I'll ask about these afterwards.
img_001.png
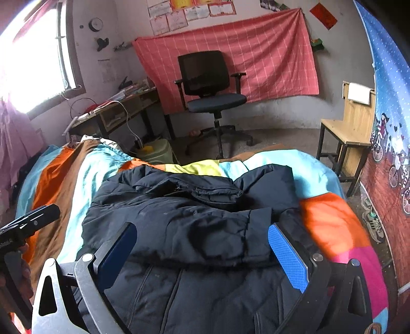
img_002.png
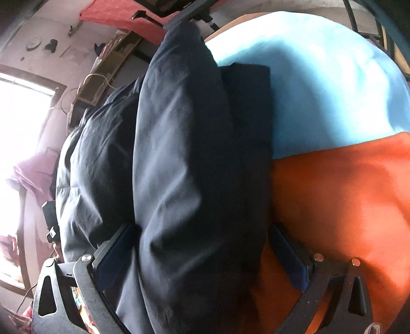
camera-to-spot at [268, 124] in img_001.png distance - 161 cm.
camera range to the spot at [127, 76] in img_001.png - 126 cm.
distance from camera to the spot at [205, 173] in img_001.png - 47 cm.
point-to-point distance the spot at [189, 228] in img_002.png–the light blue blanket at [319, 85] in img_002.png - 13 cm.
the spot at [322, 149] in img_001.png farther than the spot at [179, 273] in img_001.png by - 97 cm.
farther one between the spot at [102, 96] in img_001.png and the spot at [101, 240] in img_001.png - The spot at [102, 96] in img_001.png.
